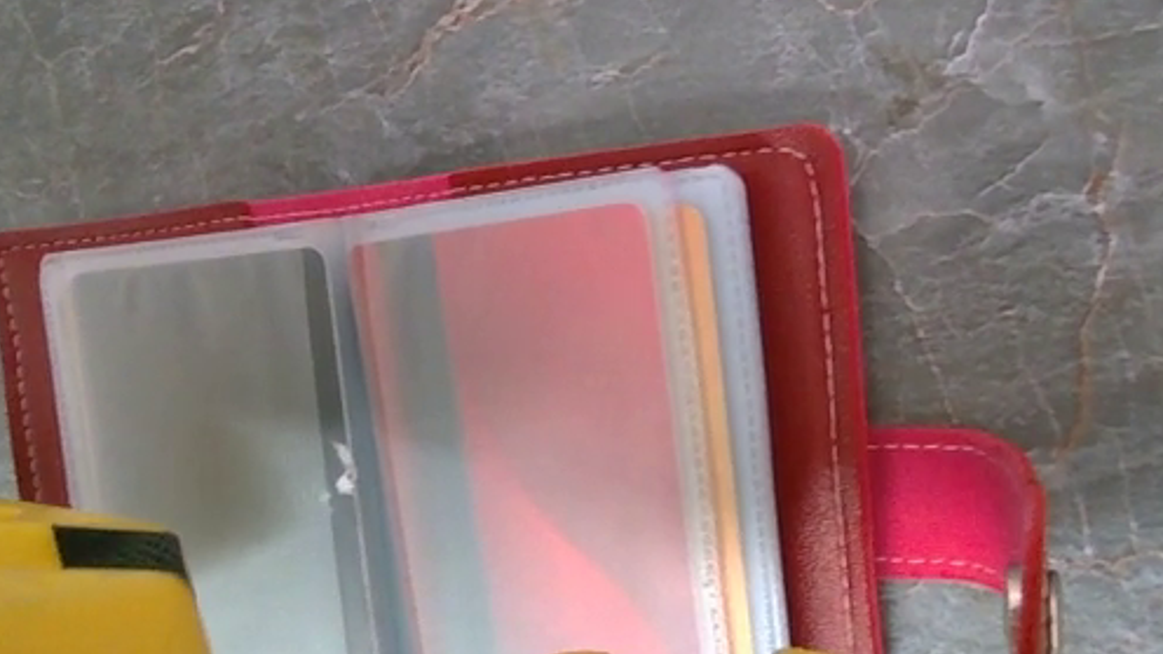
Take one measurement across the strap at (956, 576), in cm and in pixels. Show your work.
Actual span ≈ 2.2 cm
Edge pixels: (883, 581), (1050, 571)
Span in pixels = sqrt((1050 - 883)^2 + (581 - 571)^2) = 167 px
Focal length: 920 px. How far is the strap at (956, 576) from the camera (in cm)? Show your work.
Distance from the camera = focal length * actual span / span in pixels = 920 * 2.2 / 167 = 12.1 cm
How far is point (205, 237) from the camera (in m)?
0.153
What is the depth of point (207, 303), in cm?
15.3
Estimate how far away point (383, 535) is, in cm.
14.6
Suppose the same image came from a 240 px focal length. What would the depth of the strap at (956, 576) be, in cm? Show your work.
Distance from the camera = focal length * actual span / span in pixels = 240 * 2.2 / 167 = 3.2 cm
